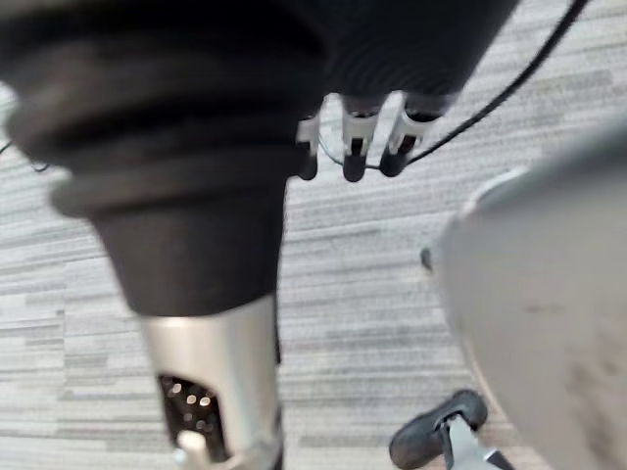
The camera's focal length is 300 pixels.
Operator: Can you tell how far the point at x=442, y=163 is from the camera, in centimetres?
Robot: 56.1
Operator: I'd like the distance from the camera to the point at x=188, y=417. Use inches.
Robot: 2.3
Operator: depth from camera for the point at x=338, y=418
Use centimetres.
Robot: 53.4
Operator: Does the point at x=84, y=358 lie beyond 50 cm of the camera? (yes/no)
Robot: Yes.
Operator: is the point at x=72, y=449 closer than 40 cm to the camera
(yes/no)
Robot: No.
